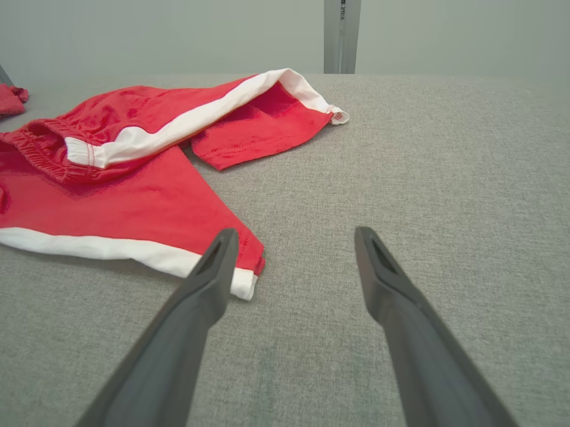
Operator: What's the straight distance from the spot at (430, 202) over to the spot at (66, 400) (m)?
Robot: 0.265 m.
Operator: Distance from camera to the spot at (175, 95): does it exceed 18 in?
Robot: Nope.
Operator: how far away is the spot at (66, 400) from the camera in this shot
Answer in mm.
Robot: 161 mm.
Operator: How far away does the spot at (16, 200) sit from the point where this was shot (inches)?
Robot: 9.8 in.
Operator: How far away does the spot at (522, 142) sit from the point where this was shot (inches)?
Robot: 10.3 in.
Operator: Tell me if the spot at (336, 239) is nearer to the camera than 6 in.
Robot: Nope.
